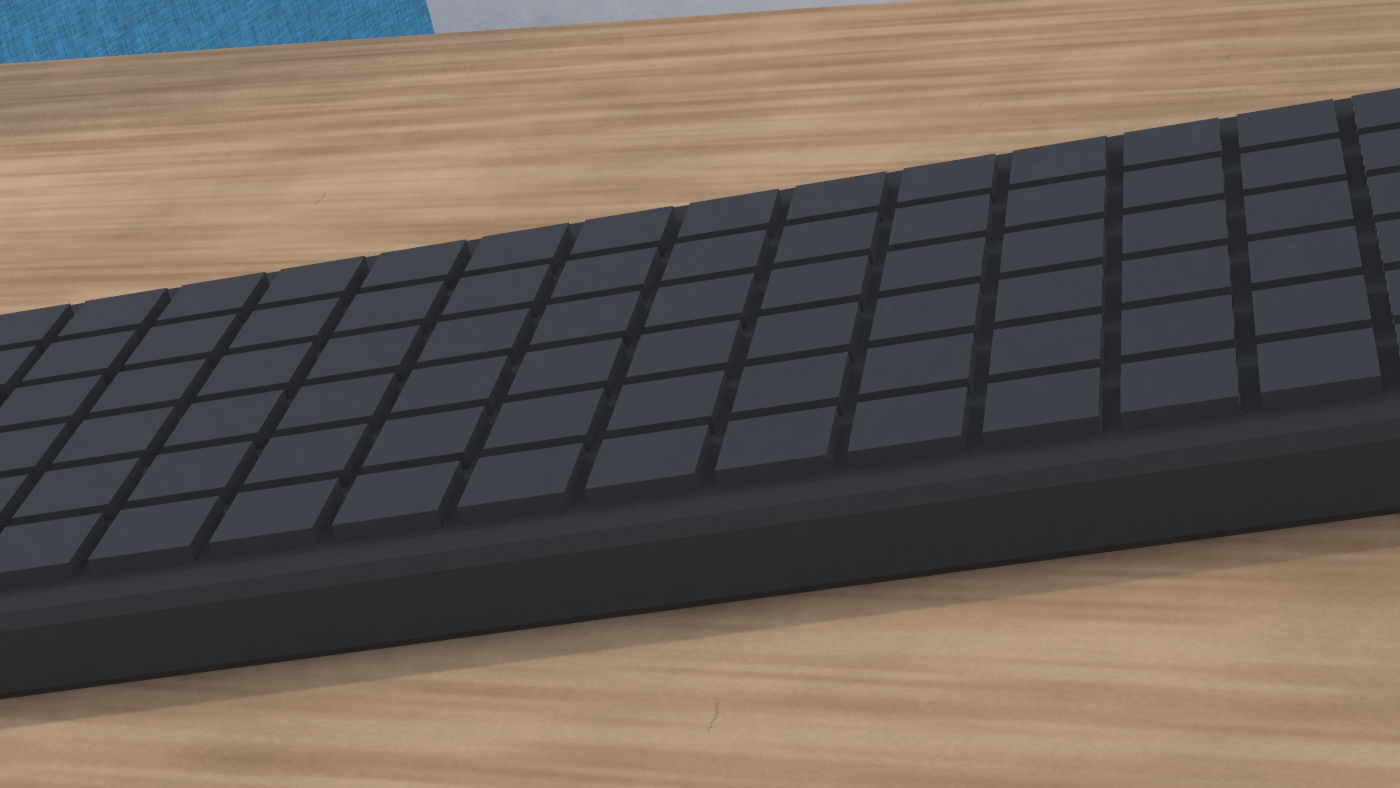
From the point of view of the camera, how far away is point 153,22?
201.6cm

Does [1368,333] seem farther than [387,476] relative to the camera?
No

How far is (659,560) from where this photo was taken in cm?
41.8

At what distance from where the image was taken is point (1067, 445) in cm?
41.1

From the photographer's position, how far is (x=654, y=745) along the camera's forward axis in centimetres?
39.0

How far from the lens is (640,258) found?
19.91 inches

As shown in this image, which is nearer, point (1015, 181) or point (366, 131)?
point (1015, 181)

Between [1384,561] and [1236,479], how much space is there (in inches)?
0.89

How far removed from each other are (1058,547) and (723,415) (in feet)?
0.200

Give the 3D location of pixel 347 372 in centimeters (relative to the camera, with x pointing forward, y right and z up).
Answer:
(48.7, -5.7, 0.3)

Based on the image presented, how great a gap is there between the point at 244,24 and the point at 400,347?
165.1cm

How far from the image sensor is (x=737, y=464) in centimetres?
42.2

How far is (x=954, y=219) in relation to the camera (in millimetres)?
490

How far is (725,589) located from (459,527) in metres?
0.041

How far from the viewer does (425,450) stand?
17.76 inches

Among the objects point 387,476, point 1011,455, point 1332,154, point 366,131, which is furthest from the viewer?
point 366,131

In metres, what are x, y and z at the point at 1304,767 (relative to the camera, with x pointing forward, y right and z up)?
(0.352, 0.071, -0.044)

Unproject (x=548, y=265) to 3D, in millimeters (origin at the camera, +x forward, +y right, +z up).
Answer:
(512, -26, 22)

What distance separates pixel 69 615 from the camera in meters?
0.436

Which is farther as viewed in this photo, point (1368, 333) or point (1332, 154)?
point (1332, 154)

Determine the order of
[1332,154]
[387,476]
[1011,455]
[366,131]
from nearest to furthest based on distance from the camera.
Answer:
[1011,455] → [387,476] → [1332,154] → [366,131]

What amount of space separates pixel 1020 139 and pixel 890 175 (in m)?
0.053

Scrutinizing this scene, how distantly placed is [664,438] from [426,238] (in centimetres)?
16.7
